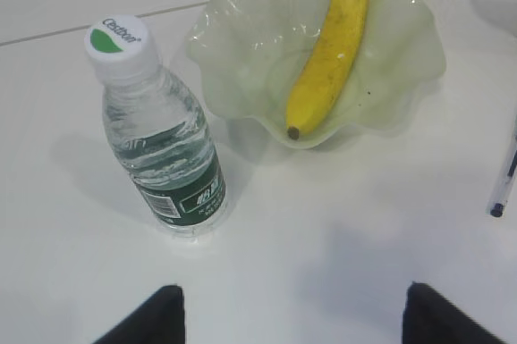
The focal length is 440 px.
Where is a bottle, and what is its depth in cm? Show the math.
Pixel: (164, 143)
Opposite edges: (107, 140), (201, 106)
Size in the image = √((201 - 107)² + (140 - 106)²) = 100 px
Physical size ≈ 5.6 cm
Depth = focal length · physical size / size in the image = 440 · 5.6 / 100 = 24.6 cm
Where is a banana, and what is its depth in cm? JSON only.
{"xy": [325, 67], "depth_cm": 38.7}
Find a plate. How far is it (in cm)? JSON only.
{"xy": [401, 63], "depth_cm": 40.4}
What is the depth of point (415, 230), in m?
0.349
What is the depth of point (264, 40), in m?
0.441
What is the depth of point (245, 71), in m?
0.426
